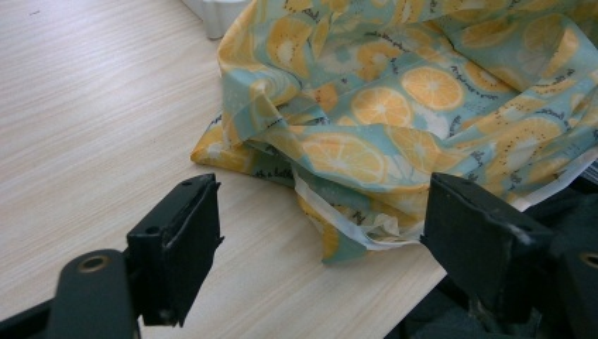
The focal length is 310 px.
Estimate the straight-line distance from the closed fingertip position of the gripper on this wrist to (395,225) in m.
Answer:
0.07

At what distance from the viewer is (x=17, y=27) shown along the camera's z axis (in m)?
0.27

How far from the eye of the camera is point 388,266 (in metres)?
0.17

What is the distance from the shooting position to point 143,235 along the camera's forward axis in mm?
65

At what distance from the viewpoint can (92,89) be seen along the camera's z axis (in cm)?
23.5

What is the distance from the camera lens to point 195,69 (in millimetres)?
255

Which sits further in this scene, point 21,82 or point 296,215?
point 21,82

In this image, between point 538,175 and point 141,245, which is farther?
point 538,175

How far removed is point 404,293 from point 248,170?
11.6cm

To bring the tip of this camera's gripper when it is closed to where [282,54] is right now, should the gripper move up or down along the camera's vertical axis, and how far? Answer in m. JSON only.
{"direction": "up", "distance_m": 0.080}

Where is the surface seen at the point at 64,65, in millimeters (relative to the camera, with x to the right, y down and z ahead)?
(-191, -85, 248)

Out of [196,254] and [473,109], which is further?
[473,109]

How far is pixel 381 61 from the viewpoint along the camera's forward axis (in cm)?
27.1

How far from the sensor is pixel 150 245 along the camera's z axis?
0.213 ft

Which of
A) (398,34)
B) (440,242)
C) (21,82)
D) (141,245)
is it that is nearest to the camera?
(141,245)

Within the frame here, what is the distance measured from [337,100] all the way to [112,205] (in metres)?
0.17

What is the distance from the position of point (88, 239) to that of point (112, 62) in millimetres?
157

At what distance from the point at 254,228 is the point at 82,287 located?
0.13m

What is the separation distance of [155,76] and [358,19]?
174 mm

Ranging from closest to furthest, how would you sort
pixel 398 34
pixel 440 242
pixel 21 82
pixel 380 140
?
pixel 440 242 < pixel 380 140 < pixel 21 82 < pixel 398 34

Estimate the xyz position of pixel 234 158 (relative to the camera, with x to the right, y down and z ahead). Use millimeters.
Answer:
(-40, -6, 194)

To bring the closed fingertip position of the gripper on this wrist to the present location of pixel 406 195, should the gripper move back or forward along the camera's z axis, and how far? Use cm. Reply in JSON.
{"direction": "forward", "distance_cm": 3.7}

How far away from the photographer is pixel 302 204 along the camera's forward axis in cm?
17.1

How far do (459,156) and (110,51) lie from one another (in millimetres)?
284

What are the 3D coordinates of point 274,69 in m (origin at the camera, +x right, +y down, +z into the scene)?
(-0.012, -0.049, 0.152)

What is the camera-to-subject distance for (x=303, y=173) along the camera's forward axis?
0.17 m

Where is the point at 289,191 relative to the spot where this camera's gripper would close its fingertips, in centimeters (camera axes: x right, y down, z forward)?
(-1.6, 0.8, 8.5)
